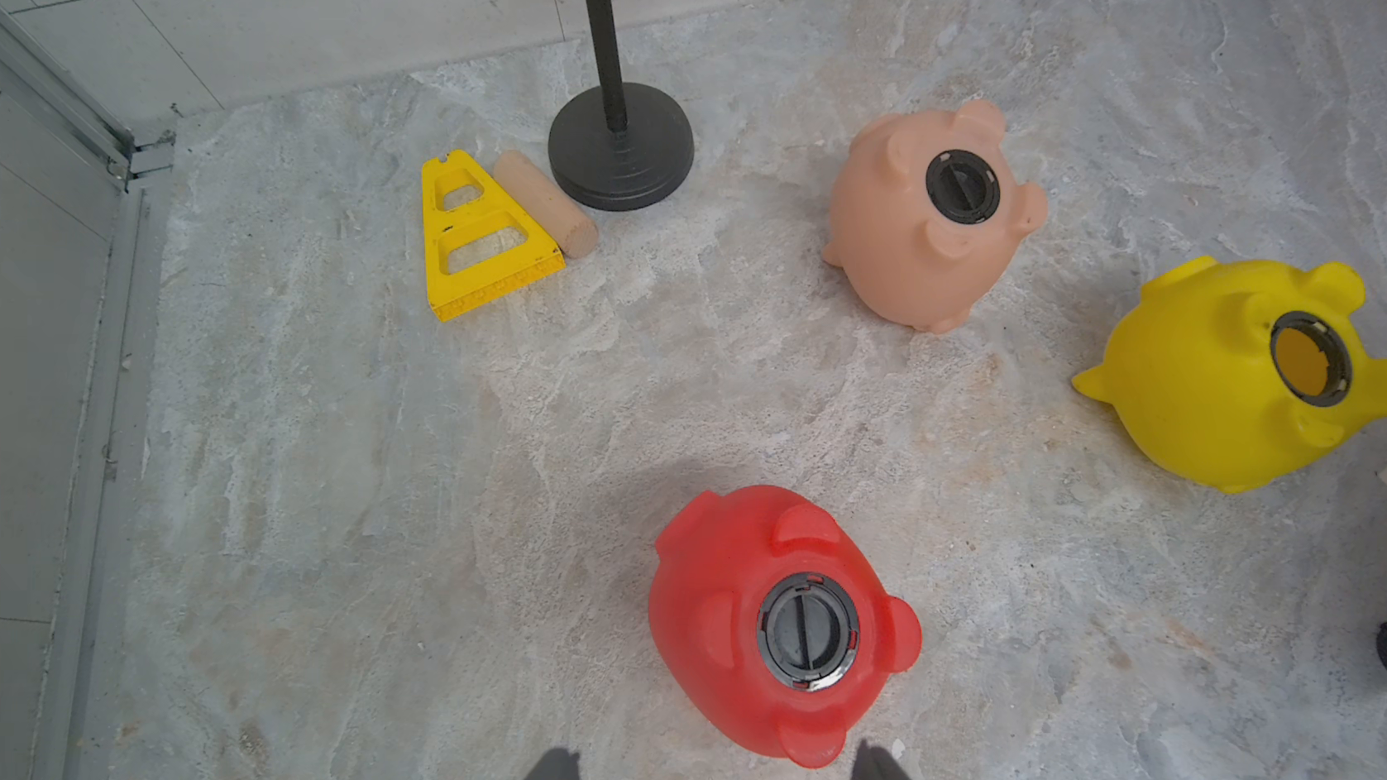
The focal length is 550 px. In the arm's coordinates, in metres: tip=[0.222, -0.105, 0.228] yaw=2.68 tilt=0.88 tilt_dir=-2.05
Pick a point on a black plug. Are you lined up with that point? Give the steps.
Black plug: at (805, 629)
Spot straight below the gripper: (714, 730)
Error right in the image ≈ 0.037 m
Error up in the image ≈ 0.035 m
Image right, in the arm's axes = (cos(yaw), sin(yaw)) = (cos(2.68), sin(2.68)) = (-0.895, 0.445)
Image up, in the arm's axes = (-sin(yaw), cos(yaw)) = (-0.445, -0.895)
Move = error right * image right + error up * image up = 0.037 * (-0.895, 0.445) + 0.035 * (-0.445, -0.895) = (-0.049, -0.015) m
New position = tip + move = (0.222, -0.105) + (-0.049, -0.015) = (0.173, -0.120) m
Distance to move = sqrt((-0.049)^2 + (-0.015)^2) = 0.051 m
Lined up (within 0.02 m)? 0.051 >= 0.02, so no
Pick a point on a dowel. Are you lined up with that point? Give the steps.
Dowel: at (545, 203)
Spot straight below the gripper: (714, 730)
Error right in the image ≈ -0.118 m
Error up in the image ≈ 0.314 m
Image right, in the arm's axes = (cos(yaw), sin(yaw)) = (cos(2.68), sin(2.68)) = (-0.895, 0.445)
Image up, in the arm's axes = (-sin(yaw), cos(yaw)) = (-0.445, -0.895)
Move = error right * image right + error up * image up = -0.118 * (-0.895, 0.445) + 0.314 * (-0.445, -0.895) = (-0.034, -0.334) m
New position = tip + move = (0.222, -0.105) + (-0.034, -0.334) = (0.188, -0.439) m
Distance to move = sqrt((-0.034)^2 + (-0.334)^2) = 0.336 m
Lined up (within 0.02 m)? 0.336 >= 0.02, so no
